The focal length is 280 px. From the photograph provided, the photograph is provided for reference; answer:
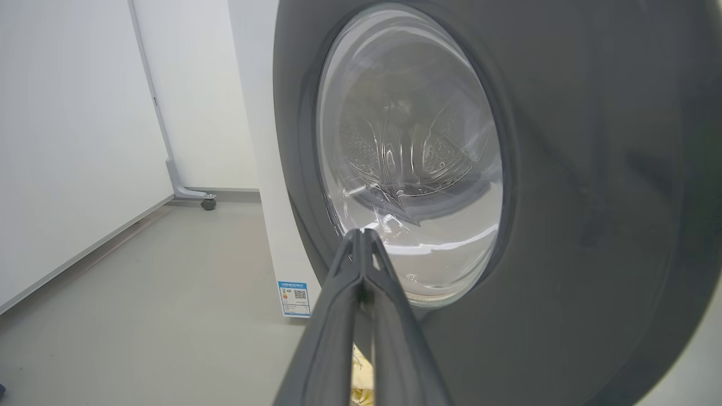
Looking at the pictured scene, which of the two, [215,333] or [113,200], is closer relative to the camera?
[215,333]

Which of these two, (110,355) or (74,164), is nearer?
(110,355)

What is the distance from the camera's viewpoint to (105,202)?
89.8 cm

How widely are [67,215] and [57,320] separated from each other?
29.3 cm

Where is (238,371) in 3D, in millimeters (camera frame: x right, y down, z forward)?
(-248, 360, 563)

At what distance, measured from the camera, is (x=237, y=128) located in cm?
110.6

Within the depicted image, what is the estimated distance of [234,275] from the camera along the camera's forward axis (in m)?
0.830

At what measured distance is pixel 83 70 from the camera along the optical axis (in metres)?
0.800

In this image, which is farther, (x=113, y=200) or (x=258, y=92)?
(x=113, y=200)

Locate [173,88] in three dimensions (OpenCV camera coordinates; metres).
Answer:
(-0.722, -0.420, 1.059)

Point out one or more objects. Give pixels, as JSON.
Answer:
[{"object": "washing machine door", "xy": [591, 197]}]

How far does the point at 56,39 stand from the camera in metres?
0.714

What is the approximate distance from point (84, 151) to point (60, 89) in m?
0.184

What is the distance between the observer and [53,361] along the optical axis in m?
0.572

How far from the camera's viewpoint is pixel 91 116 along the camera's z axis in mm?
834

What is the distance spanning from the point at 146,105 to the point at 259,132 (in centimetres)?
91.2

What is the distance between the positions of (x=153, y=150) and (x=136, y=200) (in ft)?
0.696

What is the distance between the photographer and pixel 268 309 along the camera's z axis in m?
0.706
